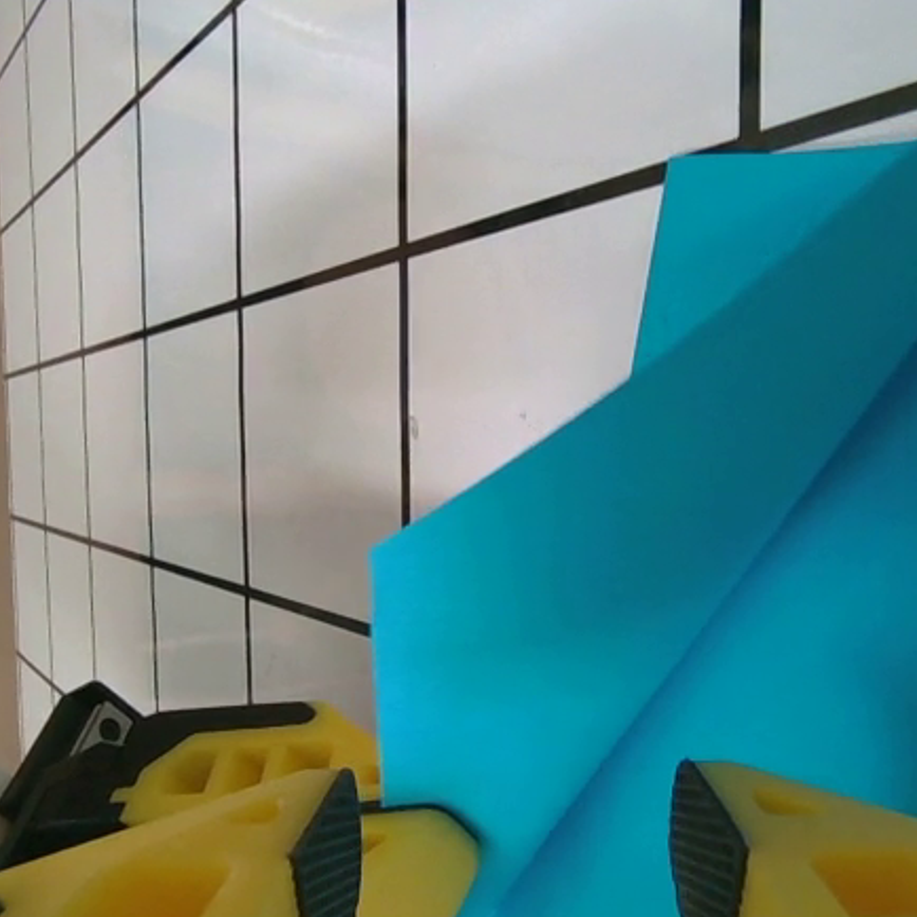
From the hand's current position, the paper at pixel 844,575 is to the right.
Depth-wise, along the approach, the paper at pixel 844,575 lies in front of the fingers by 3.3 centimetres.
